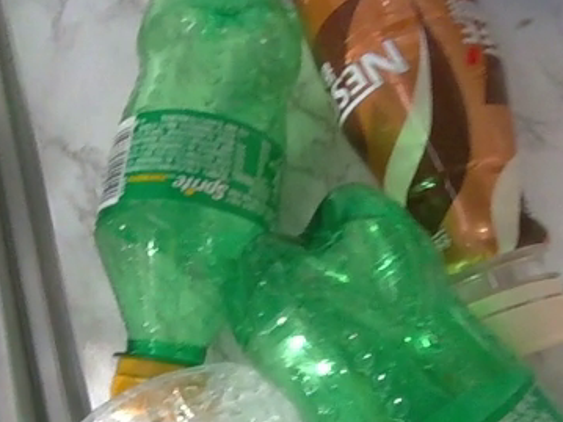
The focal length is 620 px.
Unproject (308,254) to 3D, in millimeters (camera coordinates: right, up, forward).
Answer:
(7, -12, 169)

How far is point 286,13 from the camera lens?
0.22m

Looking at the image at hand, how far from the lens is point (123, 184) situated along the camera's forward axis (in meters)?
0.19

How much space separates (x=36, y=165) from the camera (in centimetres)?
26.7

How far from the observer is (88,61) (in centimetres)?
28.8

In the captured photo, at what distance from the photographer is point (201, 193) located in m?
0.19

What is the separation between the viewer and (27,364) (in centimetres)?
22.7

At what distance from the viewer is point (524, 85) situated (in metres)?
0.25

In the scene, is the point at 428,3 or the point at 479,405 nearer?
the point at 479,405

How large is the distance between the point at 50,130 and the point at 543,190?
0.20 meters

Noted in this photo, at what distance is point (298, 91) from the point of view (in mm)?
262

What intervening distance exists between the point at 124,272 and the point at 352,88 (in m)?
0.09

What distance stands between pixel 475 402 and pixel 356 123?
9.5cm

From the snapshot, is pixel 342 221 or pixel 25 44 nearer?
pixel 342 221

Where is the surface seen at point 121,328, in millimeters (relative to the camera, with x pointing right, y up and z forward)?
(-60, -44, 227)

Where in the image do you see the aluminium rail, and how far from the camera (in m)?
(11, 254), 0.249 m

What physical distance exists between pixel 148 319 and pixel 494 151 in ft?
0.38

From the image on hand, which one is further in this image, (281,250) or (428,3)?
(428,3)
